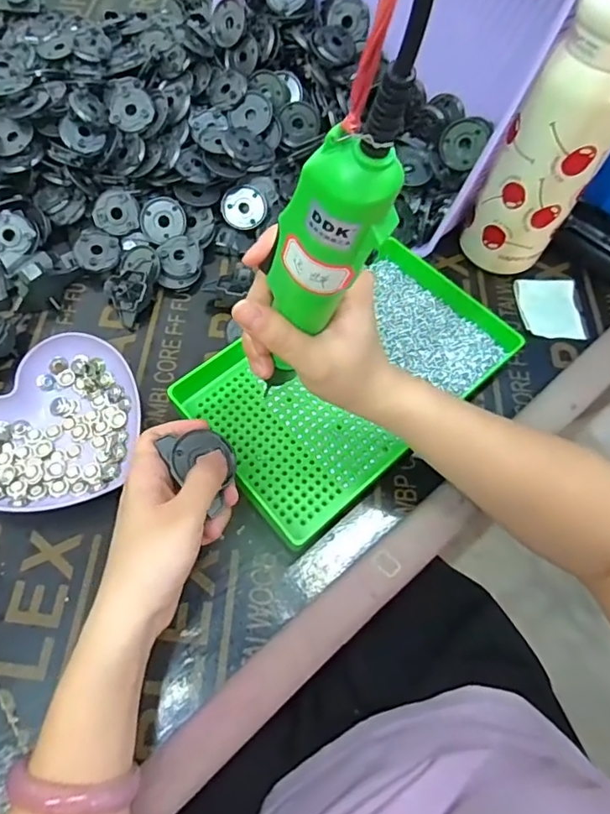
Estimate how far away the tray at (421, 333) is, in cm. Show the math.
Edges: (242, 493), (467, 293)
Actual span ≈ 24.4 cm
Span in pixels = √((467 − 242)² + (493 − 293)²) = 301 px
Focal length ≈ 540 px
Distance = focal length × actual span ÷ span in pixels = 540 × 24.4 ÷ 301 = 43.8 cm
